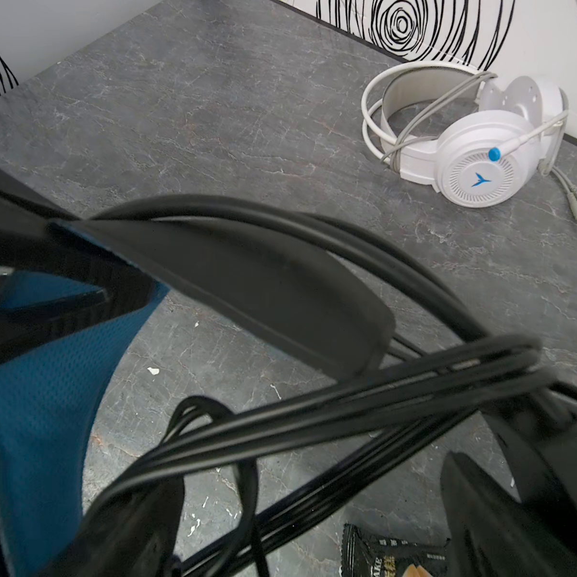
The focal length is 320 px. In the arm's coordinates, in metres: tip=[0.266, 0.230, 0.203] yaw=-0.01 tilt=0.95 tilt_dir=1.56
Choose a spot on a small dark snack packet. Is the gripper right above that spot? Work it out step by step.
Small dark snack packet: at (394, 555)
Going straight down, the gripper lands at: (309, 469)
Gap right in the image ≈ 0.061 m
Gap up in the image ≈ -0.051 m
Image right, in the arm's axes = (cos(yaw), sin(yaw)) = (cos(-0.01), sin(-0.01)) = (1.000, -0.010)
Image up, in the arm's axes = (-sin(yaw), cos(yaw)) = (0.010, 1.000)
Move = gap right × image right + gap up × image up = 0.061 × (1.000, -0.010) + (-0.051) × (0.010, 1.000) = (0.060, -0.052) m
Target = tip + move = (0.266, 0.230) + (0.060, -0.052) = (0.326, 0.178) m
Distance to move = √(0.060² + (-0.052)²) = 0.079 m
Lined up (within 0.02 m)? 0.079 ≥ 0.02, so no
